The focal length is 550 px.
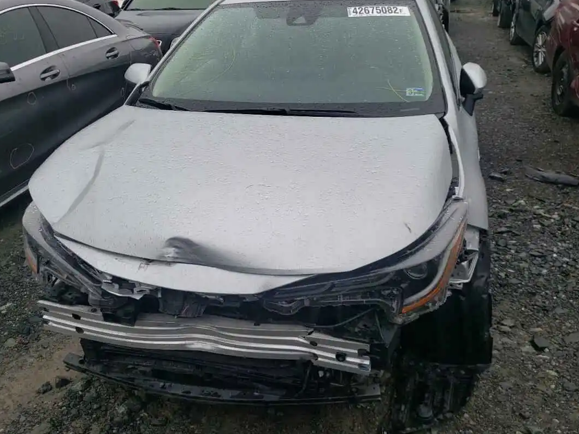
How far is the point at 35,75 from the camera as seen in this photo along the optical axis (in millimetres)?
4275

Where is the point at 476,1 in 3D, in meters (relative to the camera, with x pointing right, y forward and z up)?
(5.51, 16.76, 6.37)

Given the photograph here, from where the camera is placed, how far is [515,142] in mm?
5643

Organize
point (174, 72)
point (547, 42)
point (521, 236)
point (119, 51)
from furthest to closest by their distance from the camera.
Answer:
1. point (547, 42)
2. point (119, 51)
3. point (521, 236)
4. point (174, 72)

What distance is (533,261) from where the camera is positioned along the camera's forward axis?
3.70 meters

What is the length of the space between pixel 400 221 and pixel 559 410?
1348 millimetres

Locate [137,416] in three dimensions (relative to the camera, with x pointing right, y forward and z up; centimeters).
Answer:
(-73, 260, -95)

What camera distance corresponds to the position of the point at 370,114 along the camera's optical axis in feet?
9.09

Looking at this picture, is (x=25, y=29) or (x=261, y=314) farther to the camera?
(x=25, y=29)

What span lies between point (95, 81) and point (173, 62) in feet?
6.04

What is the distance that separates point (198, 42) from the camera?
345cm

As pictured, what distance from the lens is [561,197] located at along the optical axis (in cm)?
454

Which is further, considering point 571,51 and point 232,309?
point 571,51

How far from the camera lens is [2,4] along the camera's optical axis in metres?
4.24

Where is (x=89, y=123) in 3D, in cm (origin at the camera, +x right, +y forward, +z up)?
(-177, 486, 83)

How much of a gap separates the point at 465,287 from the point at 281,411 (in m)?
1.03

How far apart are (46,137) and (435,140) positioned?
10.5 ft

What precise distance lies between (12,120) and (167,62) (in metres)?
1.47

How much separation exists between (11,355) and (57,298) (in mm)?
1026

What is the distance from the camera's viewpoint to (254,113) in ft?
9.46

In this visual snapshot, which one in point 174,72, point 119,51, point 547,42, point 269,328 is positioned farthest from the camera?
point 547,42

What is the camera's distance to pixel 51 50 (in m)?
4.55

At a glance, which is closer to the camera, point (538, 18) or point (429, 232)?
point (429, 232)
